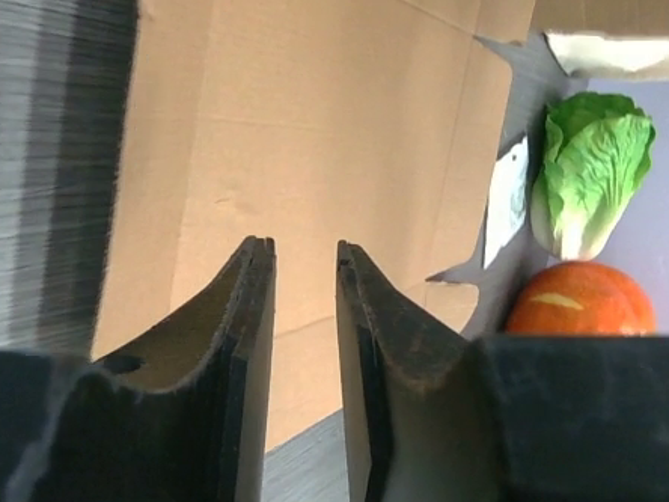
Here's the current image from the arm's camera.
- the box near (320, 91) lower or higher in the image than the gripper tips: higher
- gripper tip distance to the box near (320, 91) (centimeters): 15.1
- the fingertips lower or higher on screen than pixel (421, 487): higher
